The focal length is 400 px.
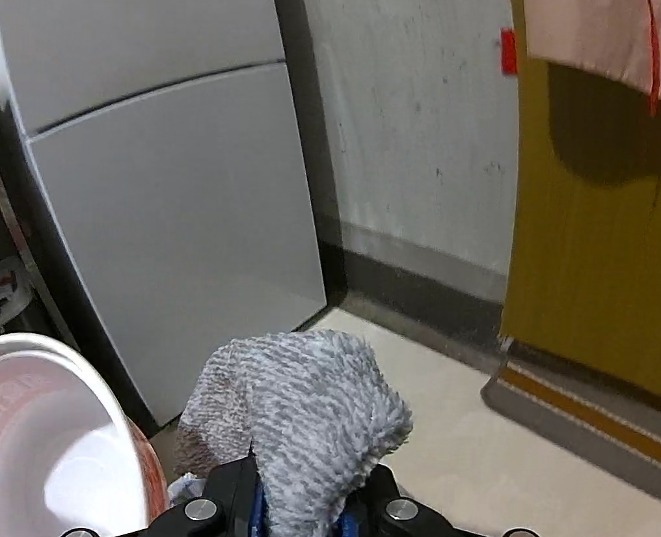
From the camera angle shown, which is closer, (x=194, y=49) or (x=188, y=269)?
(x=194, y=49)

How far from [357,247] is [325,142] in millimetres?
263

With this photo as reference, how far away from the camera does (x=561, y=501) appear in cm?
49.6

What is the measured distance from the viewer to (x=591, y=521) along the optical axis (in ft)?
1.479

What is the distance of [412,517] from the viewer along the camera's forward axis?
0.068 meters

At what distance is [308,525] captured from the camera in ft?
0.235

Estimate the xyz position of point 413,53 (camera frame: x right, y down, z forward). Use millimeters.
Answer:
(155, -396, 647)

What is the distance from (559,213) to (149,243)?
64.6 cm

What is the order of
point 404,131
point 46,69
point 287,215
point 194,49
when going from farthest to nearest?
point 287,215 → point 404,131 → point 194,49 → point 46,69

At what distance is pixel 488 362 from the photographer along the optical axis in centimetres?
79.4

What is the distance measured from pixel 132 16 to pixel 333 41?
0.404 meters

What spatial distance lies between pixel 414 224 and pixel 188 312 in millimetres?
487

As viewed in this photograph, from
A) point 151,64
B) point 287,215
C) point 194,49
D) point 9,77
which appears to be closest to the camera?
point 9,77

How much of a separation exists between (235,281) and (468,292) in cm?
47.7

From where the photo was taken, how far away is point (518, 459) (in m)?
0.584

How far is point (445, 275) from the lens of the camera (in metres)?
0.834

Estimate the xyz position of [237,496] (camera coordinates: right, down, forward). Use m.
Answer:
(-0.020, 0.049, 0.076)

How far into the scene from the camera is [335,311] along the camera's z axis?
3.311ft

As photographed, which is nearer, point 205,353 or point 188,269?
point 188,269

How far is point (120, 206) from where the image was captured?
54.7cm

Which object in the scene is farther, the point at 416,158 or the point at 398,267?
the point at 398,267

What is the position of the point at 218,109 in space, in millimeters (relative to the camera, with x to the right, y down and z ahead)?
(-184, -278, 634)

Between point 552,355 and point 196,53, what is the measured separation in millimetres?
852
